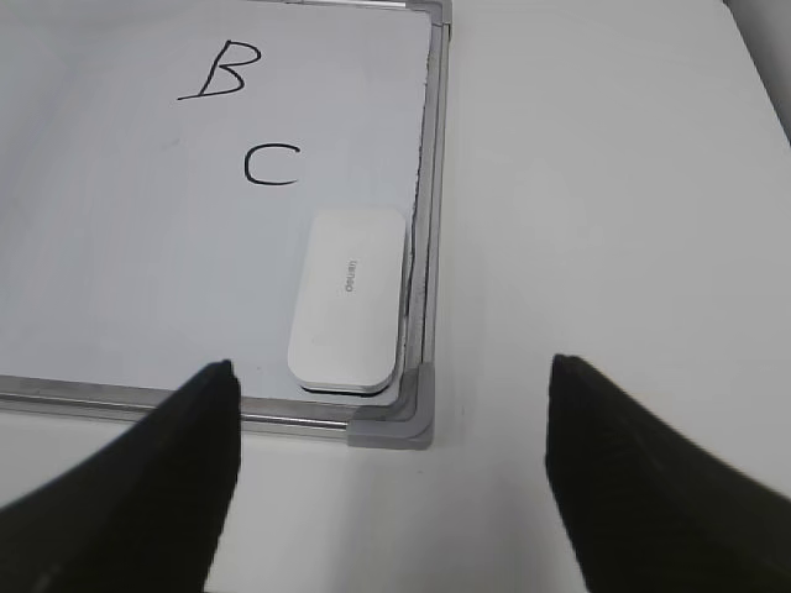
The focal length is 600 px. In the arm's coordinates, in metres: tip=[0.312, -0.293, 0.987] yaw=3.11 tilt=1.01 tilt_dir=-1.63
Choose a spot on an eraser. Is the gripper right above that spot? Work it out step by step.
Eraser: at (347, 300)
Spot straight below the gripper: (369, 564)
Error right in the image ≈ -0.014 m
Error up in the image ≈ 0.142 m
Image right, in the arm's axes = (cos(yaw), sin(yaw)) = (cos(3.11), sin(3.11)) = (-1.000, 0.032)
Image up, in the arm's axes = (-sin(yaw), cos(yaw)) = (-0.032, -1.000)
Move = error right * image right + error up * image up = -0.014 * (-1.000, 0.032) + 0.142 * (-0.032, -1.000) = (0.009, -0.142) m
Target = tip + move = (0.312, -0.293) + (0.009, -0.142) = (0.321, -0.435) m
Distance to move = sqrt(0.009^2 + (-0.142)^2) = 0.142 m
Lined up (within 0.02 m)? 0.142 >= 0.02, so no
